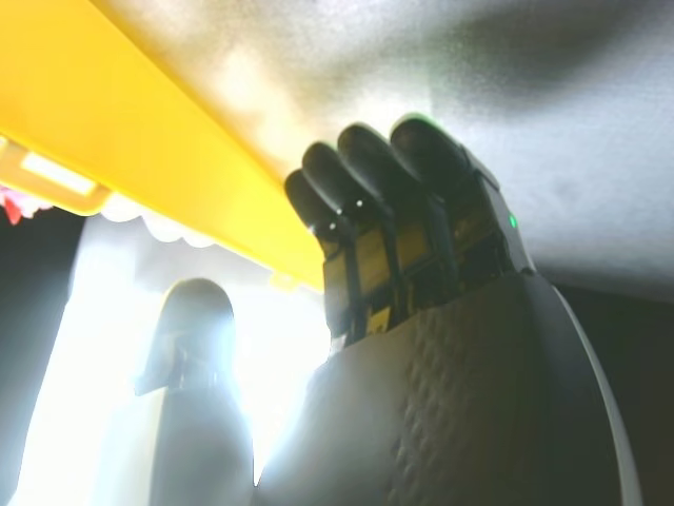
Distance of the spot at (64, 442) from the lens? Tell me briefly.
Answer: The depth of the spot at (64, 442) is 42.8 cm.
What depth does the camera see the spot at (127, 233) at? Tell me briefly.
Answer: The distance from the camera to the spot at (127, 233) is 47.9 cm.
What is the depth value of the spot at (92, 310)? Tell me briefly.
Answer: The spot at (92, 310) has a depth from the camera of 46.6 cm.
